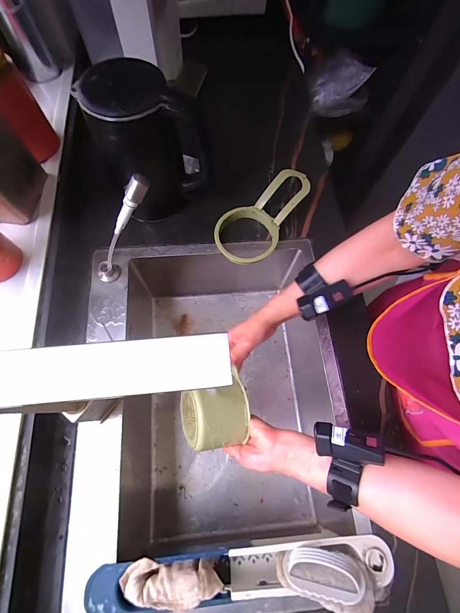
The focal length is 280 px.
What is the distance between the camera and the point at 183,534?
1.860 feet

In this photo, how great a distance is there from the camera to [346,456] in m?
0.328

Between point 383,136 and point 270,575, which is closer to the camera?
point 270,575

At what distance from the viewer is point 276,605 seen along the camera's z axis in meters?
0.386

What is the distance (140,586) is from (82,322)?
0.408 metres

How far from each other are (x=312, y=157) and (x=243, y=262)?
0.802 meters

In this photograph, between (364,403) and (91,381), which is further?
(364,403)

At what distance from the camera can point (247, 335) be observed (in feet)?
1.460

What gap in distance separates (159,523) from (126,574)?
0.198m

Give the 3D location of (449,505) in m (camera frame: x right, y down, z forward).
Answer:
(0.220, 0.200, 0.282)

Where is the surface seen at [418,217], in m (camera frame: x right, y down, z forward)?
(0.209, -0.099, 0.316)

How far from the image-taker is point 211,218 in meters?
0.626

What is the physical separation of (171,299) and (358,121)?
91.5cm

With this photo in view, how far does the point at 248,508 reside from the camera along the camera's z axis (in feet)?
1.945

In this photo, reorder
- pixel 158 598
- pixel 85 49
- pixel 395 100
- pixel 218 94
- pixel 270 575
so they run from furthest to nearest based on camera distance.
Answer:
pixel 395 100
pixel 218 94
pixel 85 49
pixel 270 575
pixel 158 598

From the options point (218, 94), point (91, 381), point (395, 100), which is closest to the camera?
point (91, 381)

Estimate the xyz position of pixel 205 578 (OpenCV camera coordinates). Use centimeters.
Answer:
(-3.5, 38.3, 39.2)

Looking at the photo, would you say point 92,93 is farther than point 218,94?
No

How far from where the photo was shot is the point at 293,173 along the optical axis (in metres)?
0.580

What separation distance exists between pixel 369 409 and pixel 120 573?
0.448 m

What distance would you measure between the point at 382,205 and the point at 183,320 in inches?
34.50

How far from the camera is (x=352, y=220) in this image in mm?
1134

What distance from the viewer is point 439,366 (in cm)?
39.2
